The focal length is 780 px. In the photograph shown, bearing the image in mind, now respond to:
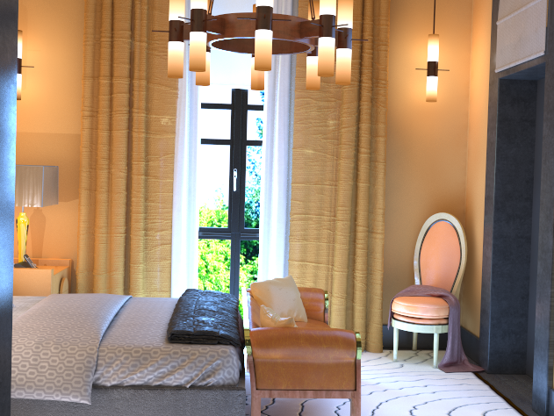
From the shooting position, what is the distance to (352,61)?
20.1ft

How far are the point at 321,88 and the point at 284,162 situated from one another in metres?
0.67

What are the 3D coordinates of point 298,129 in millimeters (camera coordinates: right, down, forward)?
(176, -628, 6200)

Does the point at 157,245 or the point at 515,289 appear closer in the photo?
the point at 515,289

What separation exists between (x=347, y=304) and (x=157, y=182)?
181cm

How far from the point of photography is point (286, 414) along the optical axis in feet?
15.1

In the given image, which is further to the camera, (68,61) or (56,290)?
(68,61)

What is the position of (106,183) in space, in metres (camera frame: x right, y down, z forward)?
(-1.33, -0.19, 6.08)

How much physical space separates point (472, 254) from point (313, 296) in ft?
4.99

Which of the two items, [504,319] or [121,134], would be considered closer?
[504,319]

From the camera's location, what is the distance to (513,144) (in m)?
5.63

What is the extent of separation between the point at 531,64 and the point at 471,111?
1.38m

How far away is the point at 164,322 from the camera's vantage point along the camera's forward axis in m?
4.44

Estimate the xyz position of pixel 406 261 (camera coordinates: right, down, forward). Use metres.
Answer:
(1.08, 0.44, 6.45)

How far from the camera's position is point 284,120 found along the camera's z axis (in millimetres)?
6188

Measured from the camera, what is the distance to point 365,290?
6.24 m

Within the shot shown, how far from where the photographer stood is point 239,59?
257 inches

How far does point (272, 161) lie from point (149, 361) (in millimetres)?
2684

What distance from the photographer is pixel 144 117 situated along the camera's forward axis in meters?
6.08

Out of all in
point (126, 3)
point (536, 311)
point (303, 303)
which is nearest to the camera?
point (536, 311)

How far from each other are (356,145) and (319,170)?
0.37 m

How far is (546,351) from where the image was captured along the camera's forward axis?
464 cm

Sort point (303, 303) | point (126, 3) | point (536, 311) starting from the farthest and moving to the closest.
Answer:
point (126, 3), point (303, 303), point (536, 311)
